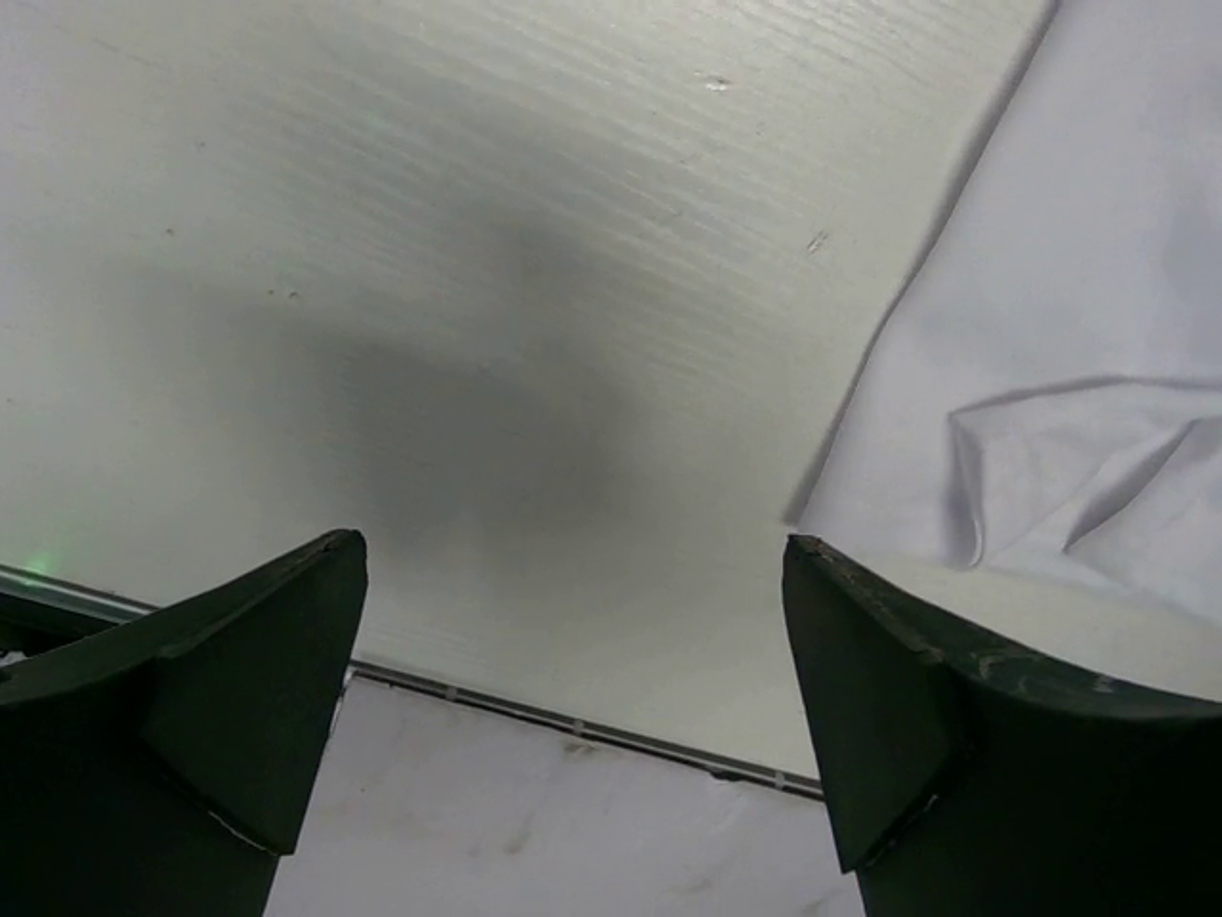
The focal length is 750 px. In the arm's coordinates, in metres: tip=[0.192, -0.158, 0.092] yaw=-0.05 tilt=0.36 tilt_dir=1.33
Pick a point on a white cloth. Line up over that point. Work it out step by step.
White cloth: pixel (1033, 421)
Spot straight below the gripper: (559, 378)
Gap right in the image ≈ 0.148 m
Gap up in the image ≈ -0.016 m
Image right, in the arm's axes = (cos(yaw), sin(yaw)) = (cos(-0.05), sin(-0.05)) = (0.999, -0.050)
Image up, in the arm's axes = (-sin(yaw), cos(yaw)) = (0.050, 0.999)
Move = gap right × image right + gap up × image up = 0.148 × (0.999, -0.050) + (-0.016) × (0.050, 0.999) = (0.147, -0.023) m
Goal = tip + move = (0.192, -0.158) + (0.147, -0.023) = (0.339, -0.181) m
Distance to move = √(0.147² + (-0.023)²) = 0.149 m
Lined up already (within 0.02 m)? 0.149 ≥ 0.02, so no
